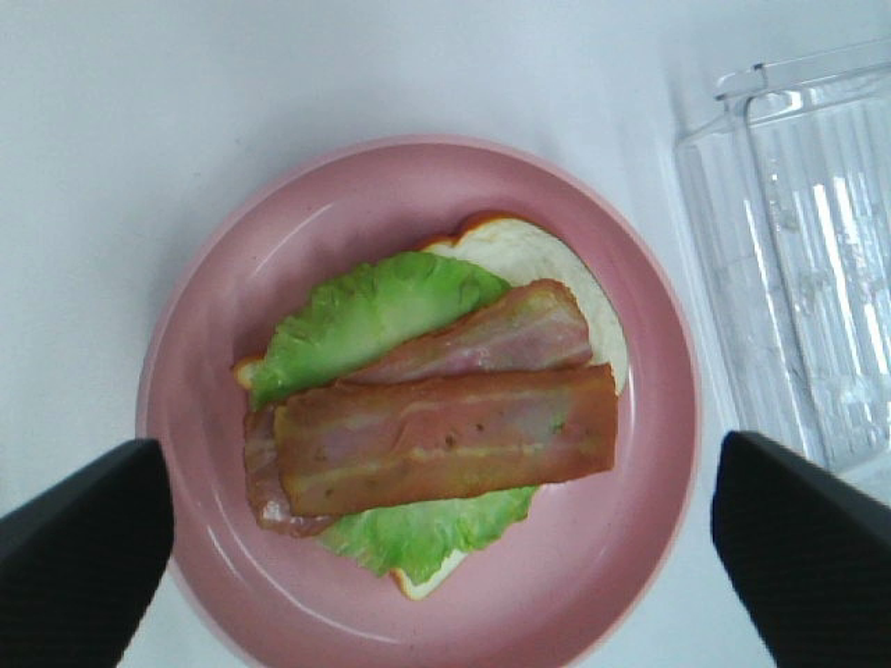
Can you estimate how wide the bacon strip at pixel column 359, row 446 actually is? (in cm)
Probably around 4.3 centimeters.
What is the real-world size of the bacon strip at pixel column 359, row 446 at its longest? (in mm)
126 millimeters or so.
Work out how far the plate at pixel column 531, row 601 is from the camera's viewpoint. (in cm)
Roughly 27.8 centimeters from the viewpoint.
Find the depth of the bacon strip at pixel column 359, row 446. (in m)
Approximately 0.236 meters.
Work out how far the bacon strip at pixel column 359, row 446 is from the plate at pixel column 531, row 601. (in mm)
It comes to 104 millimeters.
